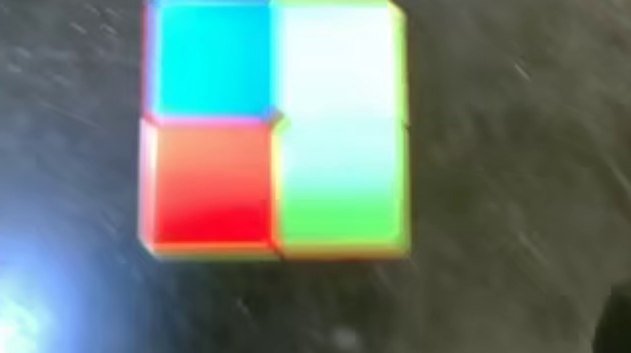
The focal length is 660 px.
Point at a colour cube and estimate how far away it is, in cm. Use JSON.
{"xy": [276, 68], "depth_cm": 13.1}
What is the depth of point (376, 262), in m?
0.174
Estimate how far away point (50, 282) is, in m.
0.167
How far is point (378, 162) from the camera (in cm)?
12.9
